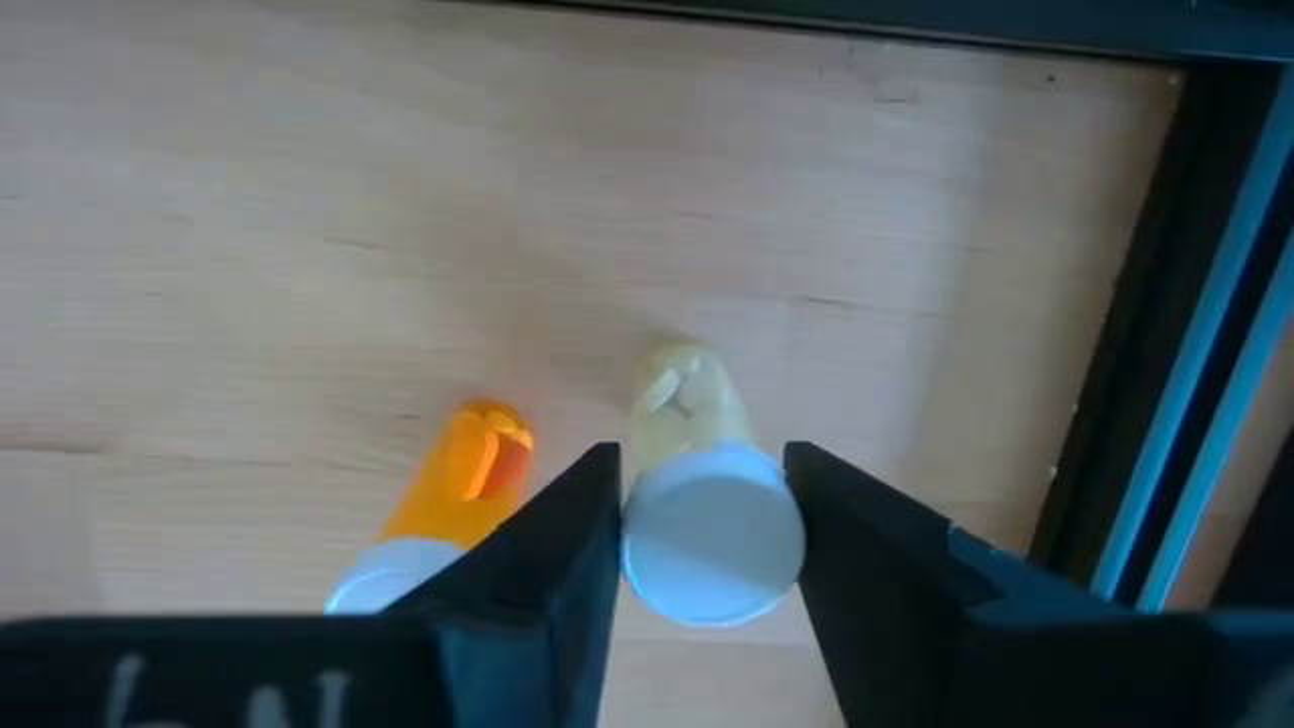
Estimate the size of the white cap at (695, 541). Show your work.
Physical span ≈ 2.5 cm
Edge pixels: (623, 559), (800, 517)
Span in pixels = √((800 − 623)² + (559 − 517)²) = 182 px
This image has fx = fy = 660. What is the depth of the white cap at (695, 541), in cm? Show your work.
Depth = focal length × physical span / span in pixels = 660 × 2.5 / 182 = 9.1 cm
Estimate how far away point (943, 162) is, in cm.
13.3
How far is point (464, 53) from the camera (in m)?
0.125
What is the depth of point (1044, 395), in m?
0.151
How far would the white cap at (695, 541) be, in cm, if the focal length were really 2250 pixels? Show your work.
Depth = focal length × physical span / span in pixels = 2250 × 2.5 / 182 = 30.9 cm
